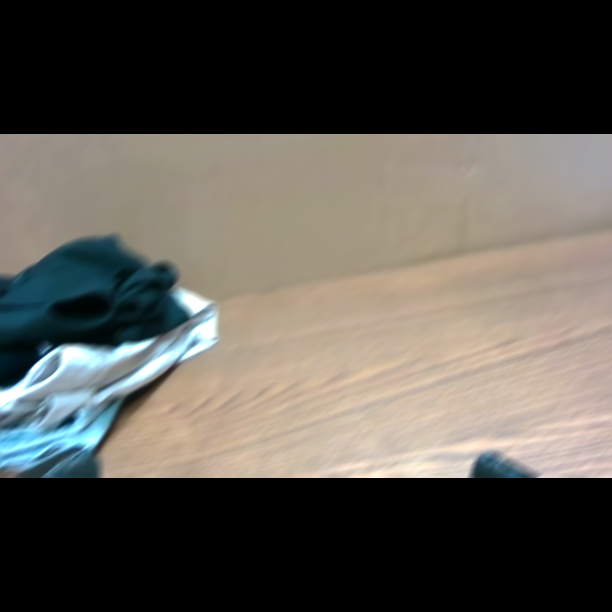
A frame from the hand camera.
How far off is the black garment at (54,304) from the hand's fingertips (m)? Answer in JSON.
{"result_m": 0.300}

